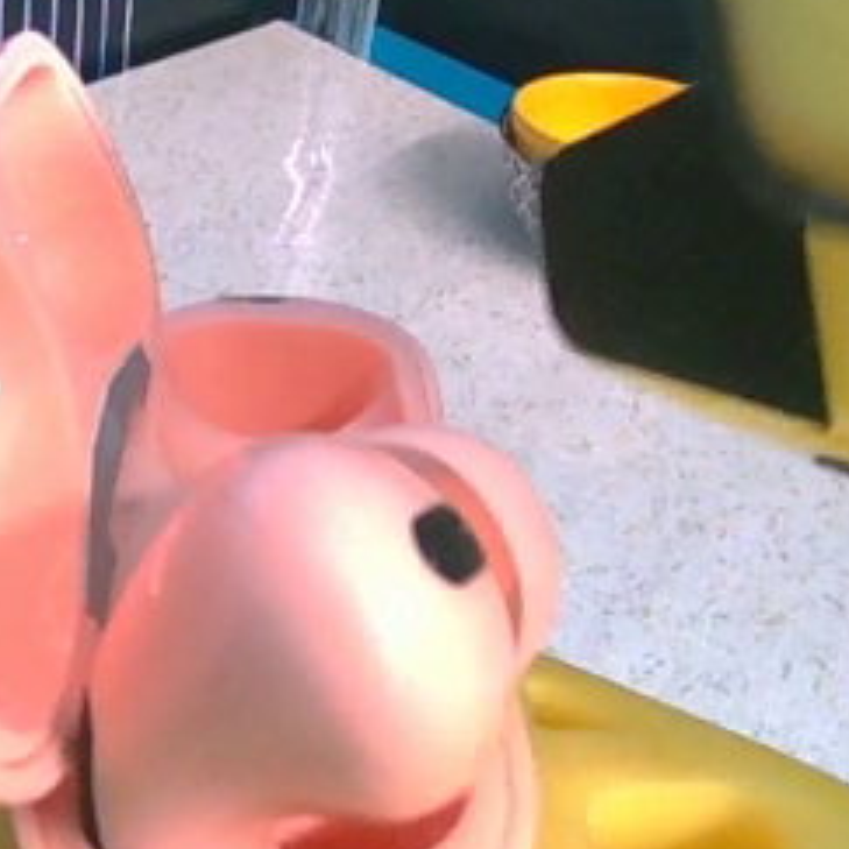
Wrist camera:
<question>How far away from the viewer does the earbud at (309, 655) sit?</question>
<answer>about 4.5 cm</answer>
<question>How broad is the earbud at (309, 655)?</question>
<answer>about 1.6 cm</answer>
